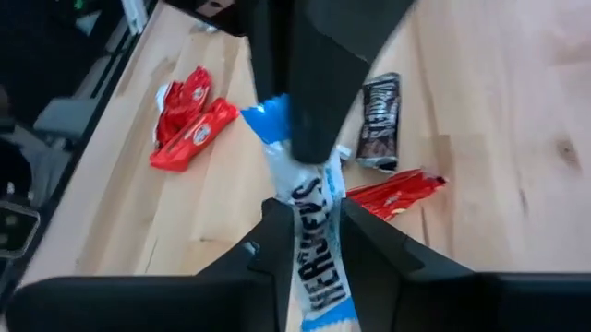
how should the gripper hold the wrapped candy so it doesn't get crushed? gently, with light pressure
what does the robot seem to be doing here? picking up wrapped candies
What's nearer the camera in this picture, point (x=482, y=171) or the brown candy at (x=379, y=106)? point (x=482, y=171)
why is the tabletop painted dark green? It isn't dark green, it's a light wood surface.
